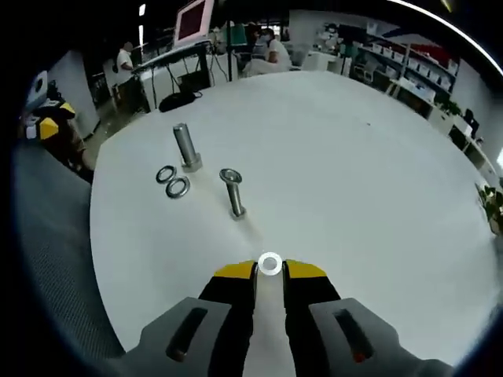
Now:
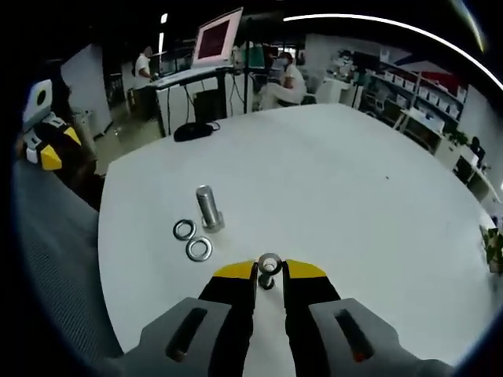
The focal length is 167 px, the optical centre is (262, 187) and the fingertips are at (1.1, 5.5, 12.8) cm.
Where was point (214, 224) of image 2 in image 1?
[192, 161]
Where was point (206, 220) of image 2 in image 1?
[184, 159]
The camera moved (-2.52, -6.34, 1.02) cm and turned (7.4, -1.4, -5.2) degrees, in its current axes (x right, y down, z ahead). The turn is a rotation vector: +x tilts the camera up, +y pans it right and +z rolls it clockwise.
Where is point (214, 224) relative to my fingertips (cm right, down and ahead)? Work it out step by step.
Same point in image 1: (192, 161)
Lens distortion: too large to triangulate
Depth by eye ≈ 21.0 cm
Right of the camera ≈ -6.3 cm
Down from the camera ≈ 4.9 cm
Offset = (right, down, depth) - fingertips = (-6.3, 4.9, 21.0) - (1.1, 5.5, 12.8) = (-7.4, -0.6, 8.2) cm
If I closed now, would that point be between the fingertips? no
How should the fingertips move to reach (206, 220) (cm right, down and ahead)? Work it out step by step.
Same point in image 1: (184, 159)
Lens distortion: too large to triangulate
Depth by eye ≈ 20.6 cm
Right of the camera ≈ -7.4 cm
Down from the camera ≈ 4.3 cm
Offset = (right, down, depth) - fingertips = (-7.4, 4.3, 20.6) - (1.1, 5.5, 12.8) = (-8.5, -1.2, 7.8) cm
If I closed now, would that point be between the fingertips? no
